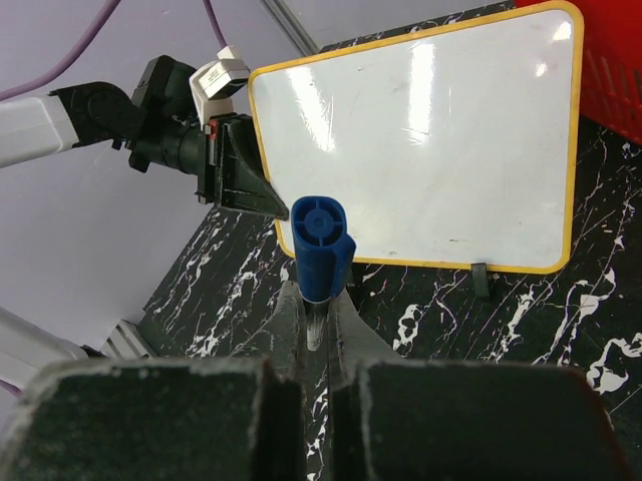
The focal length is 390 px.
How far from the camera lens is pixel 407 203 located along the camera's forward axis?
37.8 cm

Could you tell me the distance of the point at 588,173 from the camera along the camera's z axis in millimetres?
378

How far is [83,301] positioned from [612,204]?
0.83m

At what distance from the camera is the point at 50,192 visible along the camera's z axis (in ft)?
2.19

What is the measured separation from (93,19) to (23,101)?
0.40m

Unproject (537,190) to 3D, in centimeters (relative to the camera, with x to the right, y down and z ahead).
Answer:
(17.4, -4.4, 32.0)

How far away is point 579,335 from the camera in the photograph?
31.2cm

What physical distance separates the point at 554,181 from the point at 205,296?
535 millimetres

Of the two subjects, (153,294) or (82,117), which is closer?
(82,117)

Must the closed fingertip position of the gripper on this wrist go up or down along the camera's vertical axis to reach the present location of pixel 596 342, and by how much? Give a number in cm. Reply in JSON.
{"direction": "down", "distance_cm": 5.7}

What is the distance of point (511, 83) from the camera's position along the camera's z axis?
30.0 cm

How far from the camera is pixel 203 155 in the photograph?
16.96 inches

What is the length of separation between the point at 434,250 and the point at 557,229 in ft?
0.35

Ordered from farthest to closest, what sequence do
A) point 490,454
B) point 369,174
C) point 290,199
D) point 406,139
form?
point 290,199 → point 369,174 → point 406,139 → point 490,454

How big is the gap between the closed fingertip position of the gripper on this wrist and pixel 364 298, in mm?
316

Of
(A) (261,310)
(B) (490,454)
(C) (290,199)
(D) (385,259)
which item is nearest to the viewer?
(B) (490,454)

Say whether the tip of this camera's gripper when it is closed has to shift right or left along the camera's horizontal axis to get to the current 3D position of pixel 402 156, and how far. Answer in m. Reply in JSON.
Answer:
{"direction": "right", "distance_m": 0.074}

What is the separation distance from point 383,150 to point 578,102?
0.16 metres

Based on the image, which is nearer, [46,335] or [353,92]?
[353,92]

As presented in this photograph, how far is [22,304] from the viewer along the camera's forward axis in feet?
2.23

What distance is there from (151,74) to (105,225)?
397 millimetres

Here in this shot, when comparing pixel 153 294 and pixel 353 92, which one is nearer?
pixel 353 92

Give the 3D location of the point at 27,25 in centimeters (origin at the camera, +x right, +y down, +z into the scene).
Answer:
(-46.3, -34.2, 60.6)

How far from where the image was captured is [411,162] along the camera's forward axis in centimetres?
36.0

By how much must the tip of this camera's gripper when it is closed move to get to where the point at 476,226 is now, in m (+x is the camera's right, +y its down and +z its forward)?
(0.139, -0.035, 0.204)

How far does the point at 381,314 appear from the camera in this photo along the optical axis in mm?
433

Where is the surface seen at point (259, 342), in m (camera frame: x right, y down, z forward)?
(-0.015, 0.023, 0.091)
